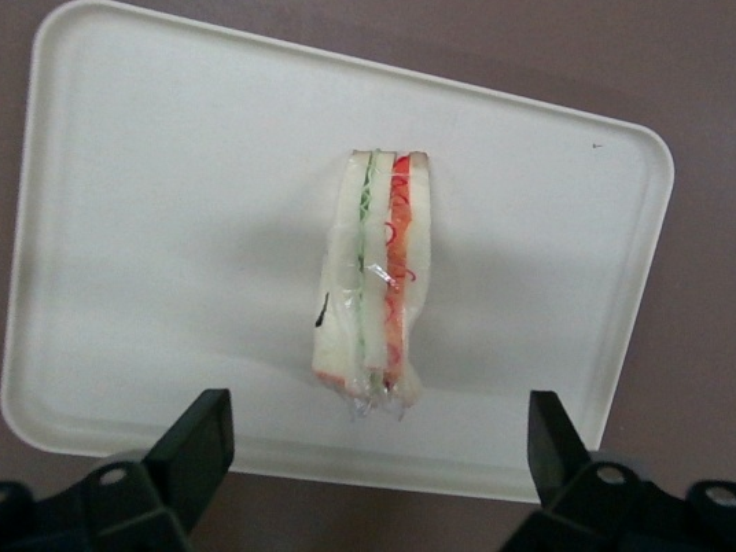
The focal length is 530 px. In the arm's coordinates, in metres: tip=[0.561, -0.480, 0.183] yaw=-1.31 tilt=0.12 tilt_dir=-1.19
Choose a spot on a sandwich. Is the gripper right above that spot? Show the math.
Sandwich: pixel (375, 284)
Where the gripper would land: (371, 298)
Offset right in the image ≈ 0.002 m
Offset up in the image ≈ 0.007 m
Image right, in the arm's axes = (cos(yaw), sin(yaw)) = (cos(-1.31), sin(-1.31)) = (0.258, -0.966)
Image up, in the arm's axes = (-sin(yaw), cos(yaw)) = (0.966, 0.258)
Move = offset right * image right + offset up * image up = 0.002 * (0.258, -0.966) + 0.007 * (0.966, 0.258) = (0.007, 0.000) m
New position = tip + move = (0.561, -0.480) + (0.007, 0.000) = (0.568, -0.480) m
Distance to move = sqrt(0.007^2 + 0.000^2) = 0.007 m
Lined up (within 0.02 m)? 0.007 < 0.02, so yes
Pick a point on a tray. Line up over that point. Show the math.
Tray: pixel (159, 195)
Where the gripper would land: (371, 298)
Offset right in the image ≈ -0.120 m
Offset up in the image ≈ 0.051 m
Image right, in the arm's axes = (cos(yaw), sin(yaw)) = (cos(-1.31), sin(-1.31)) = (0.258, -0.966)
Image up, in the arm's axes = (-sin(yaw), cos(yaw)) = (0.966, 0.258)
Move = offset right * image right + offset up * image up = -0.120 * (0.258, -0.966) + 0.051 * (0.966, 0.258) = (0.018, 0.129) m
New position = tip + move = (0.561, -0.480) + (0.018, 0.129) = (0.579, -0.351) m
Distance to move = sqrt(0.018^2 + 0.129^2) = 0.130 m
Lined up before moving (within 0.02 m)? 0.130 >= 0.02, so no
